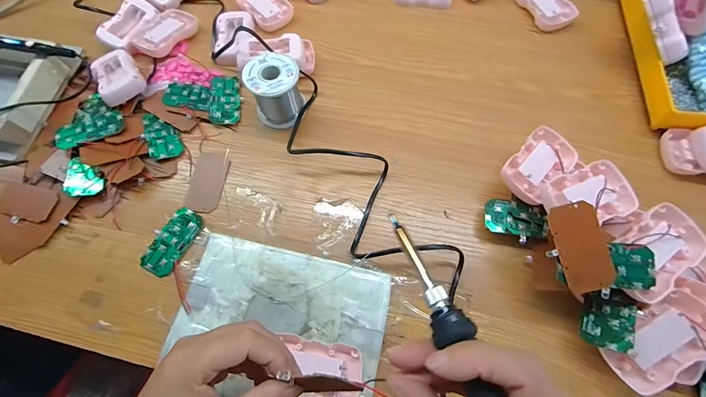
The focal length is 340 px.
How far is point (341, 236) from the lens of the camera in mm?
363

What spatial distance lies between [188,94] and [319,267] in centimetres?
28.6

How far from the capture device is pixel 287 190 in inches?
15.32

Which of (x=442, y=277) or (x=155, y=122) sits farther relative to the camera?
(x=155, y=122)

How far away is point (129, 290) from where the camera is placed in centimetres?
34.9

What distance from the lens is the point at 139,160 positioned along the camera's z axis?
0.396m

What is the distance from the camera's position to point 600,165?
0.327m

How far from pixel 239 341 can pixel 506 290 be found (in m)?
0.259

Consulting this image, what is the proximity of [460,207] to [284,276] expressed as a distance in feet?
0.675

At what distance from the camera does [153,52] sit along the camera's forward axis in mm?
456

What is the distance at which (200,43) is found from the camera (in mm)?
480

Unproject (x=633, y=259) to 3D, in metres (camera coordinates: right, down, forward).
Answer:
(0.235, 0.051, 0.282)

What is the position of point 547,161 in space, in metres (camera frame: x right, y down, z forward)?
(0.205, -0.039, 0.354)

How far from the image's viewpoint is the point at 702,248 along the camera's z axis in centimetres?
29.5

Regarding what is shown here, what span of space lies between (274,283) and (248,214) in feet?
0.283

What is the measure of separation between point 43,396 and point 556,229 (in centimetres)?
79.3

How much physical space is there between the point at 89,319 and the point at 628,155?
62.0cm

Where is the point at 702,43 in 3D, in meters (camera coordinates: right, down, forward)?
(0.407, -0.180, 0.391)

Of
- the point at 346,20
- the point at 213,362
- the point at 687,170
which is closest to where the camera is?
the point at 213,362

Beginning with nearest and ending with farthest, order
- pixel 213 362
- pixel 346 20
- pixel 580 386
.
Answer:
1. pixel 213 362
2. pixel 580 386
3. pixel 346 20

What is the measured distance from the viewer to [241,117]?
429 mm

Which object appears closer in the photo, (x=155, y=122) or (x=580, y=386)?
(x=580, y=386)

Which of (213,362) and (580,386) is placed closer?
(213,362)
